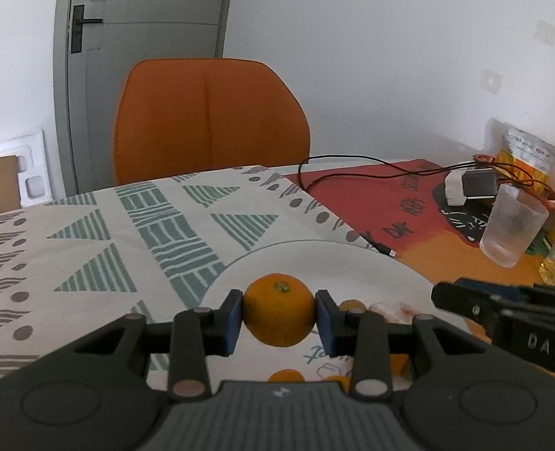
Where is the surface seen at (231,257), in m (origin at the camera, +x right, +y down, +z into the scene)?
(-0.045, 0.031, 0.301)

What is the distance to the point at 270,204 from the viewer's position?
0.397 metres

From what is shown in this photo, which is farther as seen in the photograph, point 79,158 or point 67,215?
point 79,158

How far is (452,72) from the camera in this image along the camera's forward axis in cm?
62.6

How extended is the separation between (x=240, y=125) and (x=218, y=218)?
0.434 meters

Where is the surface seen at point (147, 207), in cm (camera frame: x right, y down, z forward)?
(-15.8, -2.2, 35.4)

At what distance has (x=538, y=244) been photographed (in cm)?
44.3

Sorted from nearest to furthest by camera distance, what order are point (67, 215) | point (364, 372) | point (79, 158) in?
1. point (364, 372)
2. point (67, 215)
3. point (79, 158)

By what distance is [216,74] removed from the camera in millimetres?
671

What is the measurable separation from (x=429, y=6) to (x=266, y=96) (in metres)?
0.518

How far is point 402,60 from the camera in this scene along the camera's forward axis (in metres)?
0.734

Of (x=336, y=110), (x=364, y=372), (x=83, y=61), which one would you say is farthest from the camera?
(x=83, y=61)

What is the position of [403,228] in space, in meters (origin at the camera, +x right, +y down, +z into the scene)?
(0.178, 0.004, 0.415)

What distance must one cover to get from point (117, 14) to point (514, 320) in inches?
64.39

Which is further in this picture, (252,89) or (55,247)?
(252,89)

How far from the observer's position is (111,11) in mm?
1032

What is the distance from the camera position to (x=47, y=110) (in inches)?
43.16

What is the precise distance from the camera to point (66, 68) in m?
1.049

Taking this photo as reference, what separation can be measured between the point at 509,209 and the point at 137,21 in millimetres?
1579

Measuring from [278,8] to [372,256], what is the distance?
4.015ft

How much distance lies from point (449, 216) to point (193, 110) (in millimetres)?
565

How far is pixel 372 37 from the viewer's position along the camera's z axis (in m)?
0.784

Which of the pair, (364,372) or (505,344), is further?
(505,344)
